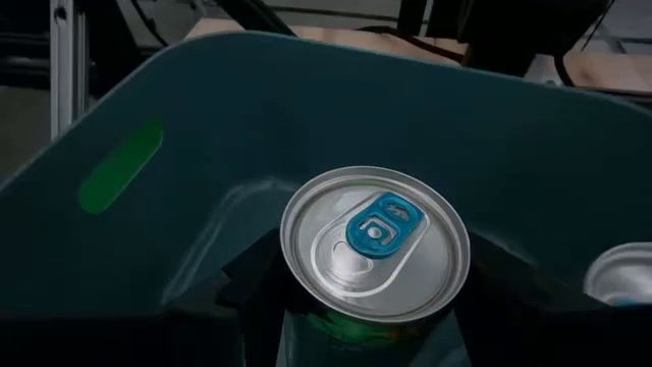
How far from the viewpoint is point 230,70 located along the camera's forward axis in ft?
0.671

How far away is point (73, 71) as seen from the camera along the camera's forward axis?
9.66 inches

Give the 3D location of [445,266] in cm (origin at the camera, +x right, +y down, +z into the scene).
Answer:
(2.9, 2.0, 8.3)

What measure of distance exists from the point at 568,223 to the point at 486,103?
9.2 cm

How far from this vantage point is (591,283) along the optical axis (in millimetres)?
90

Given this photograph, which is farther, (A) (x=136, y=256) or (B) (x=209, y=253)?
(B) (x=209, y=253)

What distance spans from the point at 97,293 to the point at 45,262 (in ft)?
0.128

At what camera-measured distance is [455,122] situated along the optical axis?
0.196m

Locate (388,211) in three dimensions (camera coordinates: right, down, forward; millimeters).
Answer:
(16, 7, 91)

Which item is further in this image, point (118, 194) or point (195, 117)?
point (195, 117)

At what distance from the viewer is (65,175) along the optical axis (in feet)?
0.461

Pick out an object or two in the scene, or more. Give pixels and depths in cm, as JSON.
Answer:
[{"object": "teal-blue soda can", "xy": [375, 243], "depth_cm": 8.4}]

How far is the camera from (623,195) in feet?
0.565

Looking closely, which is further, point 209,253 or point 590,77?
point 590,77

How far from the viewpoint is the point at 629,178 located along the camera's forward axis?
169 millimetres

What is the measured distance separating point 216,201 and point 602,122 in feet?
0.781

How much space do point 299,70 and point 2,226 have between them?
153 millimetres

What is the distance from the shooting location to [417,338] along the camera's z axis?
8.3 cm
